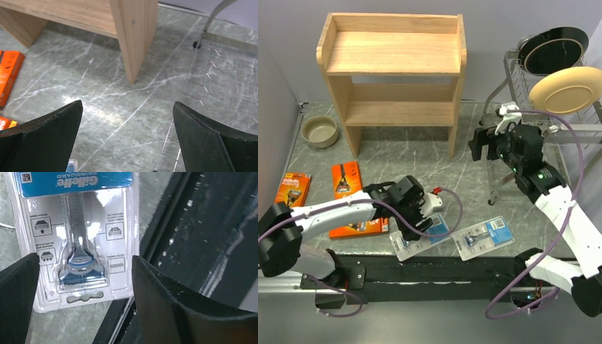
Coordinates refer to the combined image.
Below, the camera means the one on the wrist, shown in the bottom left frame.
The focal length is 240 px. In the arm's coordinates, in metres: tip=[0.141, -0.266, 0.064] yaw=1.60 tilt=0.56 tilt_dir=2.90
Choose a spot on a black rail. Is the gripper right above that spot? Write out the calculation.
Black rail: pixel (216, 206)
Where the gripper would land: (76, 229)
Gap right in the picture ≈ 0.129 m
Gap up in the picture ≈ 0.017 m
Picture right, in the arm's axes = (cos(yaw), sin(yaw)) = (cos(1.60), sin(1.60)) = (-0.029, 1.000)
Picture up, in the arm's axes = (-sin(yaw), cos(yaw)) = (-1.000, -0.029)
Move = gap right · picture right + gap up · picture up = 0.129 · (-0.029, 1.000) + 0.017 · (-1.000, -0.029) = (-0.021, 0.129) m
Goal = tip + move = (0.141, -0.266) + (-0.021, 0.129) = (0.120, -0.137) m
Length of the move = √((-0.021)² + 0.129²) = 0.131 m
Lined up (within 0.02 m)? 0.131 ≥ 0.02, so no
